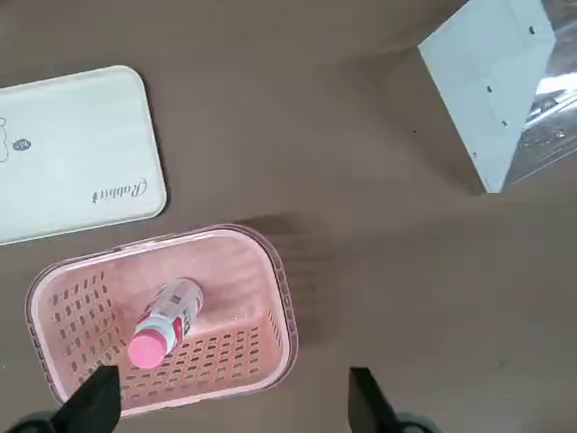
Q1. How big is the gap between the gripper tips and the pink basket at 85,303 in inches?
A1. 17.4

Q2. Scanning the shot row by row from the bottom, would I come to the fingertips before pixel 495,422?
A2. no

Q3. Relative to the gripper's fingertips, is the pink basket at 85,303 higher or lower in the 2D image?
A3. higher

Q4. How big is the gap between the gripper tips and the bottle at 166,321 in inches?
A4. 12.0

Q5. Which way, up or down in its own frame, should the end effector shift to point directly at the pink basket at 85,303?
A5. down

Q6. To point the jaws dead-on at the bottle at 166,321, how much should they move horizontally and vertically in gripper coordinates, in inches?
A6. 4.0 to the left, 2.8 down

